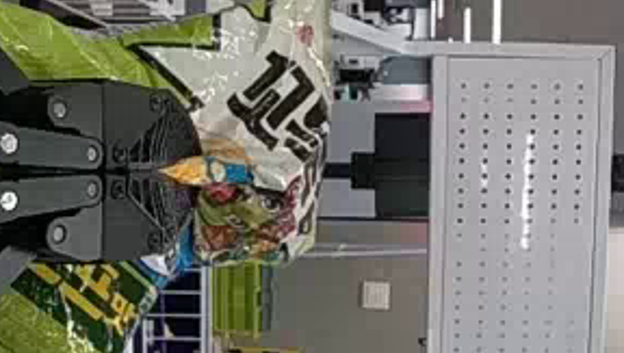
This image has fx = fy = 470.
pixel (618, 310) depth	2.027 m.
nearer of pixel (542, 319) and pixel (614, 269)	Pixel (542, 319).
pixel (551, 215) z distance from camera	0.481 m.
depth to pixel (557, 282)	0.488 m.
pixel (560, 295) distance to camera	0.490 m.
